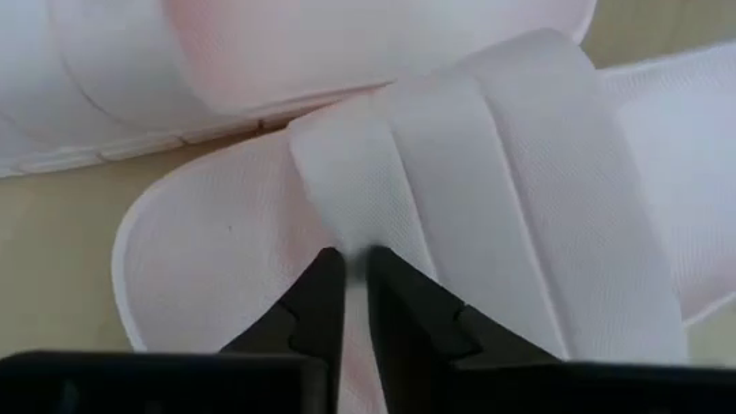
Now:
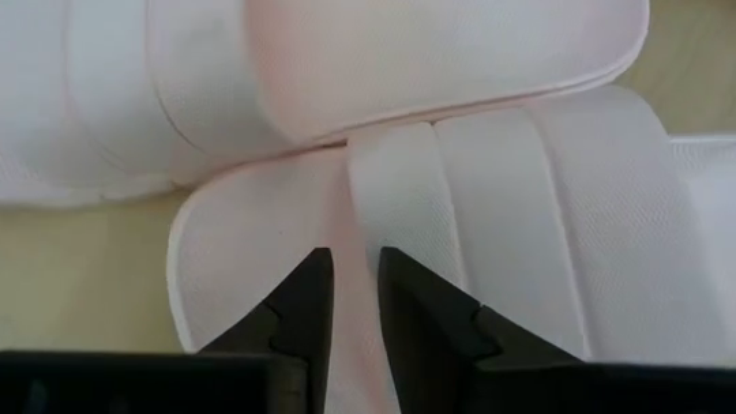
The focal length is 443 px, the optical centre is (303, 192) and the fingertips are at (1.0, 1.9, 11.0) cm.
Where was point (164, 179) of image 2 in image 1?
[84, 151]
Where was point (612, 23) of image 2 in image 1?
out of view
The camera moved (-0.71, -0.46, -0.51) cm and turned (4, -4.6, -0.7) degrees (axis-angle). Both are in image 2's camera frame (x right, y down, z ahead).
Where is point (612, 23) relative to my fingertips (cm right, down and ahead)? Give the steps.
In image 1: out of view, so can't triangulate
Depth by eye ≈ 14.9 cm
Right of the camera ≈ 10.5 cm
Down from the camera ≈ -5.8 cm
Offset = (right, down, depth) - fingertips = (10.5, -5.8, 14.9) - (1.0, 1.9, 11.0) = (9.5, -7.7, 3.9) cm
Between the fingers? no
